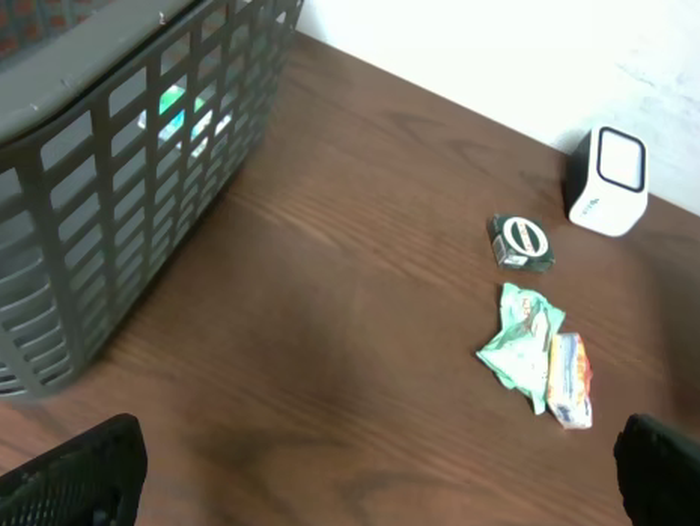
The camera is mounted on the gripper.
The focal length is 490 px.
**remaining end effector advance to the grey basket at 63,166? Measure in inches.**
Approximately 4.1 inches.

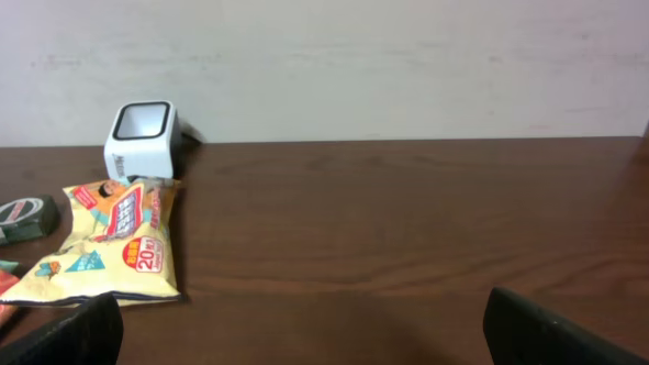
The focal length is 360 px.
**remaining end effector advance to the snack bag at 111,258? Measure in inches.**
Approximately 7.0 inches.

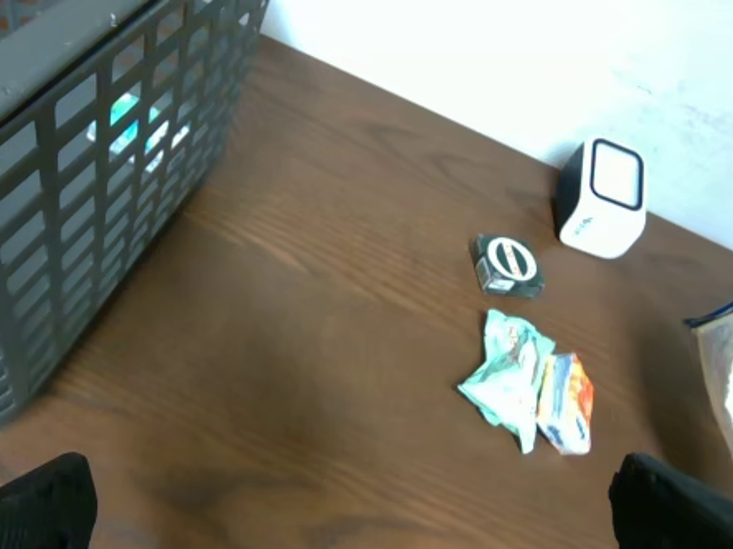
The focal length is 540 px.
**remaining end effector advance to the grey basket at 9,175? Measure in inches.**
Approximately 4.2 inches.

